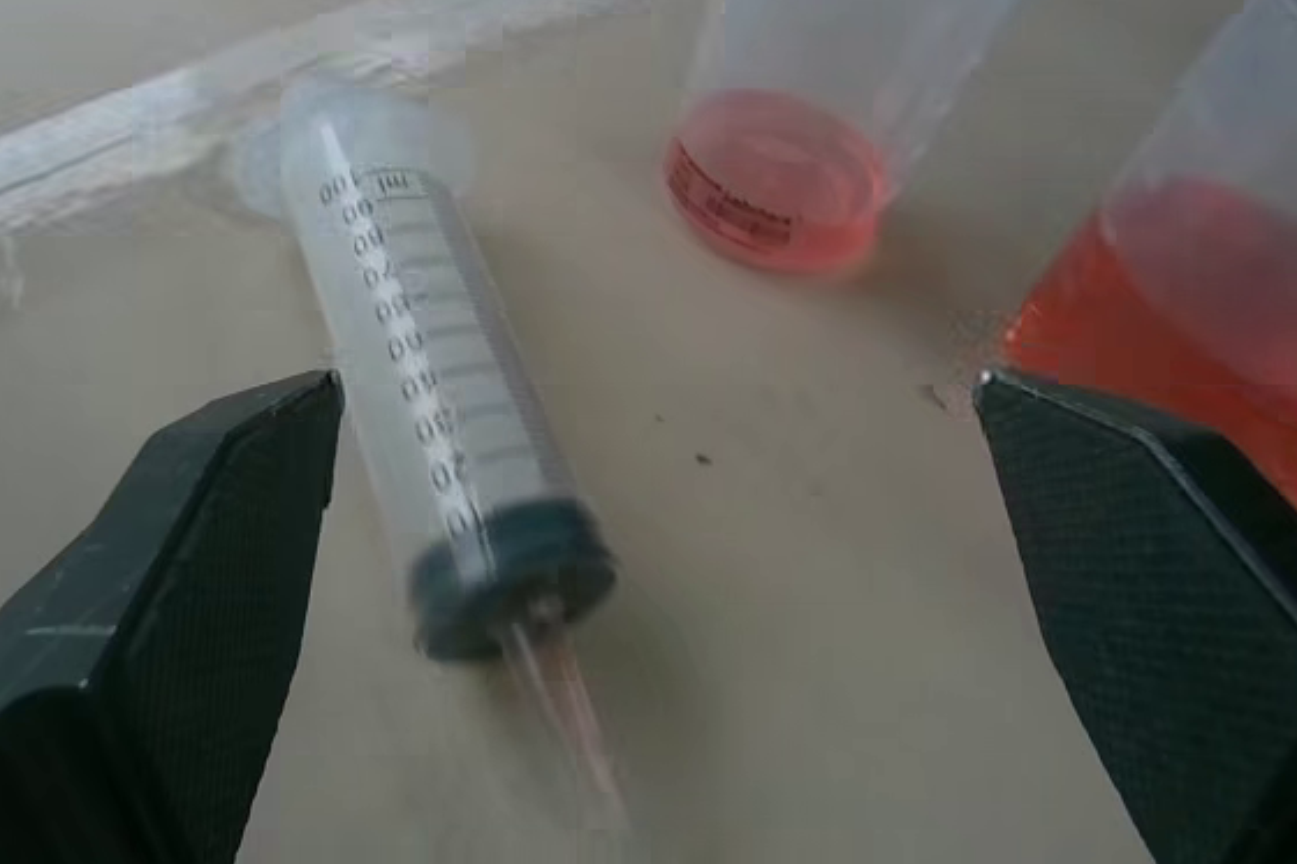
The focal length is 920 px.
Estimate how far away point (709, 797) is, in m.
0.132
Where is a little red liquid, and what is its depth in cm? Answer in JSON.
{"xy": [800, 209], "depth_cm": 22.5}
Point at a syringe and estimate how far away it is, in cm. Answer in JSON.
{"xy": [492, 531], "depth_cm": 13.6}
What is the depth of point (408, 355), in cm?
16.1
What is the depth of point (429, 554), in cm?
13.7
